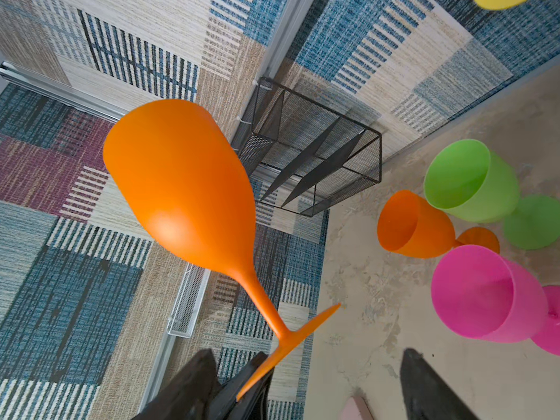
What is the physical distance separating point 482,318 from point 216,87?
2.092 ft

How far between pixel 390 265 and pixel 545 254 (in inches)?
11.25

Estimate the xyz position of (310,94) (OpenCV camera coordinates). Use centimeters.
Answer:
(7.1, -24.2, 59.7)

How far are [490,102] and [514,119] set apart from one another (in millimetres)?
73

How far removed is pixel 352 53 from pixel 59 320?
83.2 cm

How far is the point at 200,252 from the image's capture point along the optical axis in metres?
0.167

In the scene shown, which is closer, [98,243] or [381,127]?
[381,127]

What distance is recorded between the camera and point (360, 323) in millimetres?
612

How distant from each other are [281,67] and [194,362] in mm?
565

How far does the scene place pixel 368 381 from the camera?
54.0 cm

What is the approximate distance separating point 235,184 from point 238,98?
1.753 ft

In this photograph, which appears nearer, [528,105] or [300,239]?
[528,105]

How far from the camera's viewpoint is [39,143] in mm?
732

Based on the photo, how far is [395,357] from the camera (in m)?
0.493

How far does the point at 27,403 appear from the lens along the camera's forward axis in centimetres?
61.1

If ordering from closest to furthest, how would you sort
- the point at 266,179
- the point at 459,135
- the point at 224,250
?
the point at 224,250
the point at 459,135
the point at 266,179

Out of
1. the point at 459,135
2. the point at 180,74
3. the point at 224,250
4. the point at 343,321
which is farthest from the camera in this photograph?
the point at 343,321

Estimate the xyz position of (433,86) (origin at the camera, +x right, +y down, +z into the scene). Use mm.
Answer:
(305, -228, 501)

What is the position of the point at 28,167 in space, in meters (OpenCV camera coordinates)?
(-0.603, -0.096, 0.710)

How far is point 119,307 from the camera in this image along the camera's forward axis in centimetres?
70.6

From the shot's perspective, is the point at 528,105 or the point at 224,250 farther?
the point at 528,105

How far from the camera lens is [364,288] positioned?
63.8 cm

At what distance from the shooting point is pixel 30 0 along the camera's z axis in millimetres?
536
